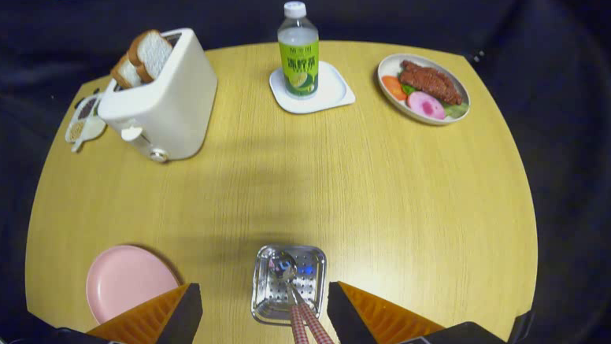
Can you tell how far the table at (401, 212) is from the camera (m)? -> 0.360 meters.
depth from camera for the spot at pixel (116, 326)
Answer in m. -> 0.069 meters.
From where this photo was taken, how far away is the spot at pixel (349, 232) (m)? -> 0.350 meters.
In three-dimensional space, how far apart are the table at (401, 212) and the spot at pixel (206, 230) (m)? -> 0.292 meters.
ok so the spot at pixel (393, 151) and the spot at pixel (62, 105), which one is further away from the camera in this shot -> The spot at pixel (62, 105).
For the spot at pixel (206, 230) and the spot at pixel (357, 24), which is farther from the camera? -> The spot at pixel (357, 24).
